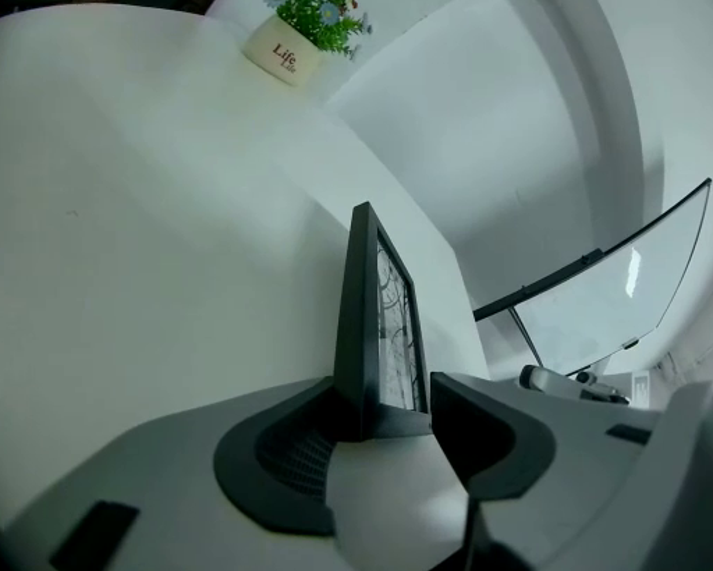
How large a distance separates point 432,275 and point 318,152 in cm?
24.6

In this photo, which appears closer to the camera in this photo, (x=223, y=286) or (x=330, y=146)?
(x=223, y=286)

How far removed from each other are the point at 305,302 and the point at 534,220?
87.0cm

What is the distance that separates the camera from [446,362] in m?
0.227

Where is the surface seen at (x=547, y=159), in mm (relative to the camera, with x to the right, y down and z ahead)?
(602, -406, 441)

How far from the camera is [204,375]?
0.074 meters

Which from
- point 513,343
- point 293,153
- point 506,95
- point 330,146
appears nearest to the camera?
point 293,153

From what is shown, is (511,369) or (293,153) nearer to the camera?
(293,153)

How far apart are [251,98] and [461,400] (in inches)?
12.31

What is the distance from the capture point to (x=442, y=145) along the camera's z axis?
1.663 ft

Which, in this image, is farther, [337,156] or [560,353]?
[560,353]

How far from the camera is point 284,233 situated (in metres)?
0.139

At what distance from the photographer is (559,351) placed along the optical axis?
73.2 cm

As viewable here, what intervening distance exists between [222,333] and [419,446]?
0.500 ft

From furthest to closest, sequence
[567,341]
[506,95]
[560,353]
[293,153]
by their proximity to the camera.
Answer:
[560,353], [567,341], [506,95], [293,153]

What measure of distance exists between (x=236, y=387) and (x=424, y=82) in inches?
26.99

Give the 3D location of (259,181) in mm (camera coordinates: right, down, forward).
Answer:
(-73, -75, 141)

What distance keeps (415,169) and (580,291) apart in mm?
660

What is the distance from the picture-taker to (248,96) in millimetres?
172

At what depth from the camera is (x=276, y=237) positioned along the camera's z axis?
0.133 m

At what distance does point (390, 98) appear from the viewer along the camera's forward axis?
0.437m

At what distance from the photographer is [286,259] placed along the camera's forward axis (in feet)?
0.431

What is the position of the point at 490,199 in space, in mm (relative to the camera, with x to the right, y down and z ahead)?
(450, -291, 590)
